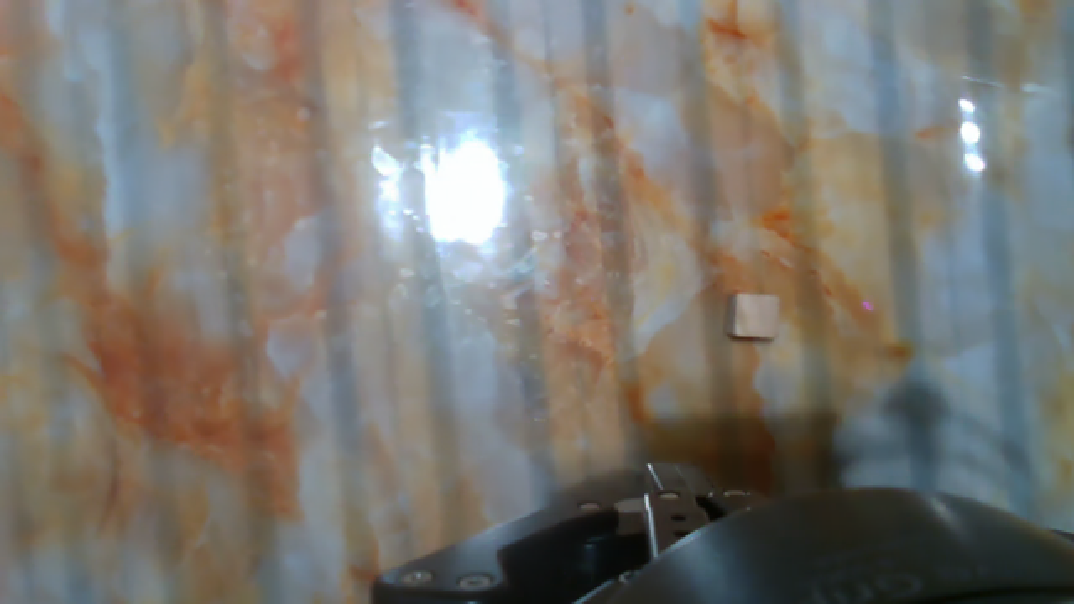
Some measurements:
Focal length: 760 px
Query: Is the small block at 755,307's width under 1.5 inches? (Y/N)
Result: Y
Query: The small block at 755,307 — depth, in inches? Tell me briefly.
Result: Roughly 13.6 inches from the viewpoint.
